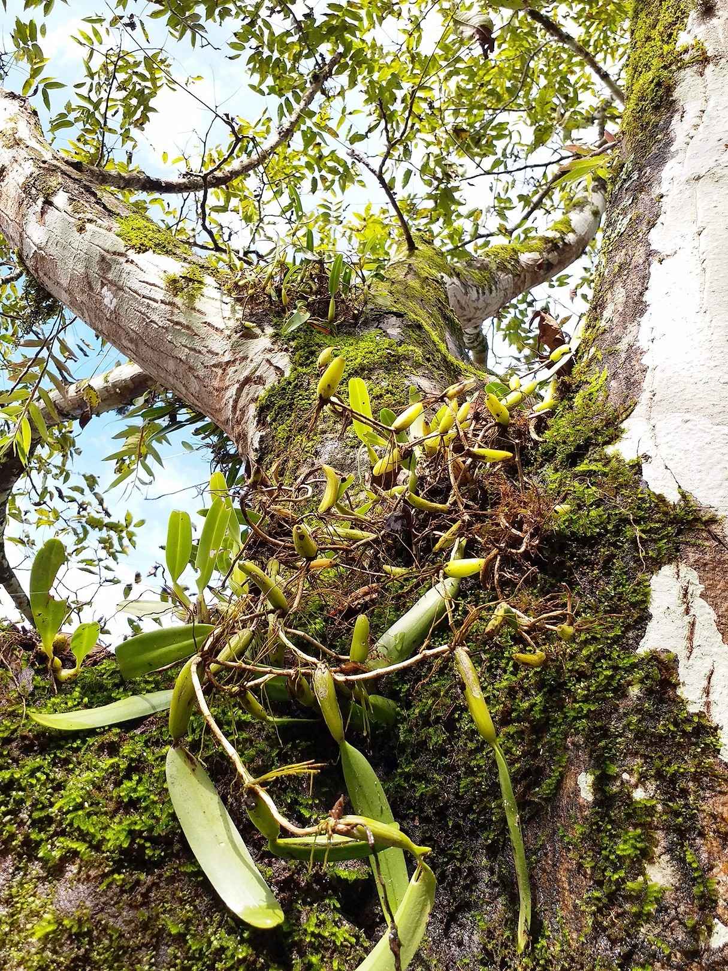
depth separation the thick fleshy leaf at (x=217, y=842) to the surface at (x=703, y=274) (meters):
0.122
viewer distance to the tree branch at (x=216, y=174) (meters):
1.444
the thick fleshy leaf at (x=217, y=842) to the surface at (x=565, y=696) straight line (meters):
0.229
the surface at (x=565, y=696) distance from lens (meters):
0.505
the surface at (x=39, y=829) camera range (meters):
0.478
